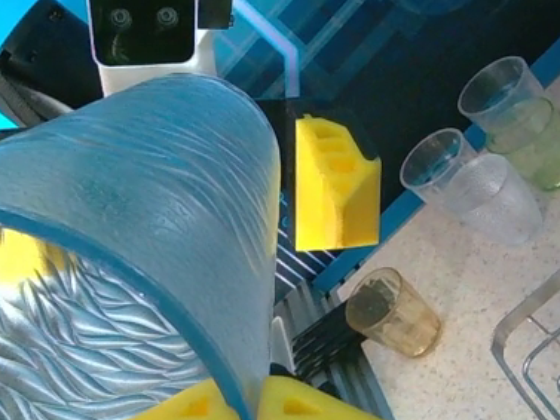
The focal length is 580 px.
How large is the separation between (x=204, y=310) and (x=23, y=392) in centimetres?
8.2

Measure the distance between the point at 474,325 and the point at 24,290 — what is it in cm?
52.1

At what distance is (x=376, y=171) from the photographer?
21.3 centimetres

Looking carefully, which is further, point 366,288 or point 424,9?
point 424,9

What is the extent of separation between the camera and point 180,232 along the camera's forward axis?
90mm

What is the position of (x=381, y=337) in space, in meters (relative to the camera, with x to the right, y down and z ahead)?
(0.101, 0.129, 0.599)

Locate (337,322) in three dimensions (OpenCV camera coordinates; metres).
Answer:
(0.070, 0.137, 0.719)

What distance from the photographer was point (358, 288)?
630mm

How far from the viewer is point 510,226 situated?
595 mm

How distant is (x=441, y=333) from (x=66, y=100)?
1.507ft

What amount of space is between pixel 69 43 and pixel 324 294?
622 mm

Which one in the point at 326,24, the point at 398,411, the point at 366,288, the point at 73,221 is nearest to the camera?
the point at 73,221

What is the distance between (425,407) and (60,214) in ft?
1.83

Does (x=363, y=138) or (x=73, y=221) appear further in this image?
(x=363, y=138)

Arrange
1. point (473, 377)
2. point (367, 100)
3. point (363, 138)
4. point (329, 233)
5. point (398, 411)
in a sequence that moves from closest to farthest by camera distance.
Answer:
point (329, 233)
point (363, 138)
point (473, 377)
point (398, 411)
point (367, 100)

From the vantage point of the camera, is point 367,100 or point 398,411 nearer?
point 398,411

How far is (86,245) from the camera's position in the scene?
72 millimetres

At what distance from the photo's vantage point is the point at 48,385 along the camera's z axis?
0.456ft

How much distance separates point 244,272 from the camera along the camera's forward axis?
0.10 metres

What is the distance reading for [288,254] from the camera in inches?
33.98

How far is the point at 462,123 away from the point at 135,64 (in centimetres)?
66.1

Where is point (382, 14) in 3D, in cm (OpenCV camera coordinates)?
(12.9, -24.8, 73.4)

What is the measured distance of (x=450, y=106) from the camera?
2.632ft
